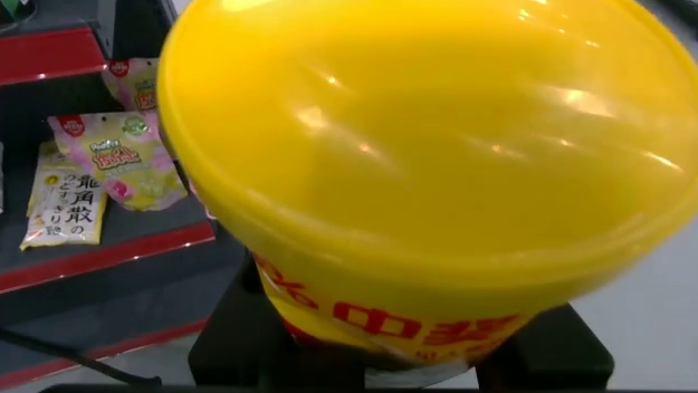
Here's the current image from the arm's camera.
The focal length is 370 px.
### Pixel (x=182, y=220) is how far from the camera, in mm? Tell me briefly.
Along the camera's viewing axis, pixel (x=182, y=220) is 717mm out.

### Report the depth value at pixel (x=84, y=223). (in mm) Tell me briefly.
Measured from the camera, pixel (x=84, y=223) is 685mm away.

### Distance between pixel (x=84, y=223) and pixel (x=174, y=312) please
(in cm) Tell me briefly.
Pixel (x=84, y=223) and pixel (x=174, y=312) are 42.0cm apart.

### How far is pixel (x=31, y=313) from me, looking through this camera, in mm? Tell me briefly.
The camera is separated from pixel (x=31, y=313) by 986mm.

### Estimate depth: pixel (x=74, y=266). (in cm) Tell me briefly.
Seen from the camera, pixel (x=74, y=266) lies at a depth of 69.0cm.

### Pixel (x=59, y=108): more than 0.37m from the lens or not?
Yes.

